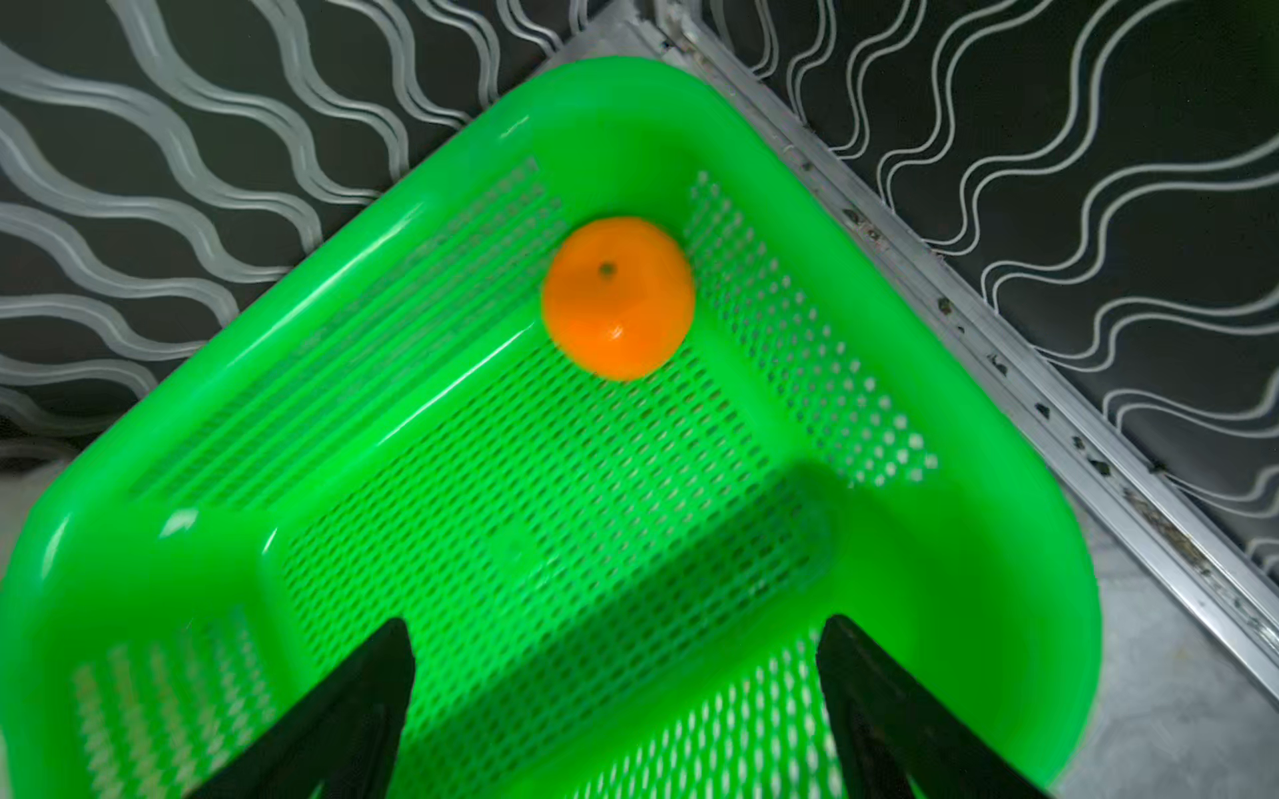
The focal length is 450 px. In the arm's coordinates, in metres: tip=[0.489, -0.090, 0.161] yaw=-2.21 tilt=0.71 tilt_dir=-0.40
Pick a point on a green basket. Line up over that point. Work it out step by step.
Green basket: at (615, 544)
Where the gripper would land: (676, 561)
Gap right in the picture ≈ -0.032 m
Gap up in the picture ≈ 0.006 m
Picture right, in the arm's axes = (cos(yaw), sin(yaw)) = (cos(-2.21), sin(-2.21)) = (-0.597, -0.803)
Picture up, in the arm's axes = (-sin(yaw), cos(yaw)) = (0.803, -0.597)
Move = gap right × picture right + gap up × picture up = -0.032 × (-0.597, -0.803) + 0.006 × (0.803, -0.597) = (0.024, 0.022) m
Target = tip + move = (0.489, -0.090) + (0.024, 0.022) = (0.513, -0.068) m
Length of the move = √(0.024² + 0.022²) = 0.033 m
Already lined up (within 0.02 m)? 0.033 ≥ 0.02, so no
